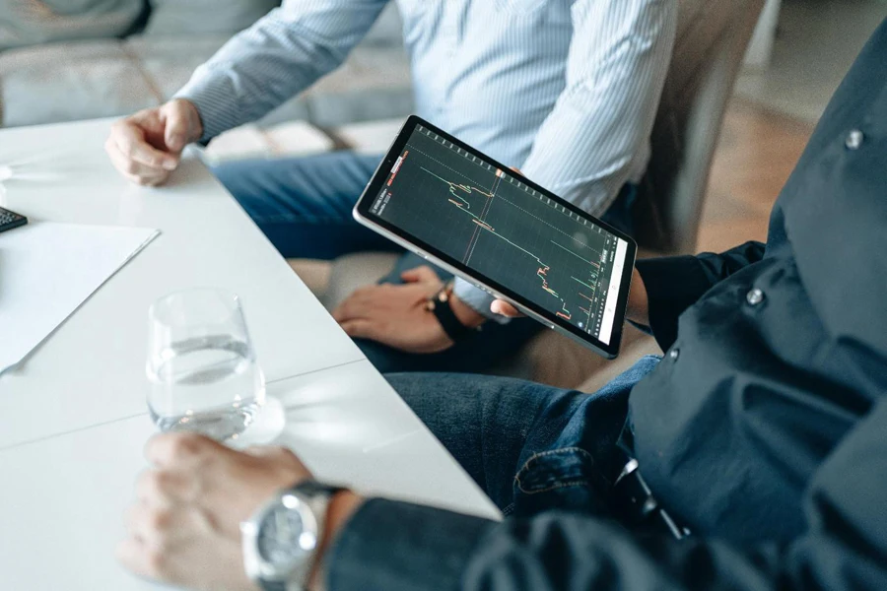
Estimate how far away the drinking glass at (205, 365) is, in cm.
57.7
